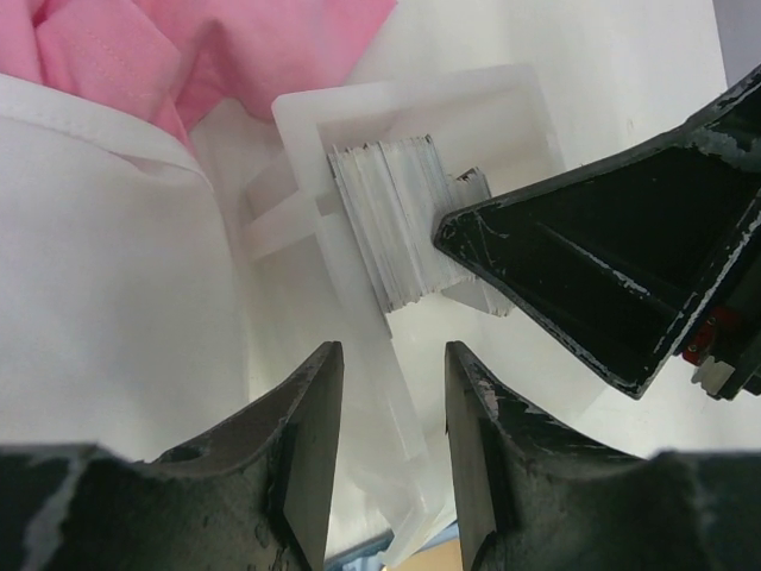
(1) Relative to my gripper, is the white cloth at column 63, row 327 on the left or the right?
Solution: Left, no doubt.
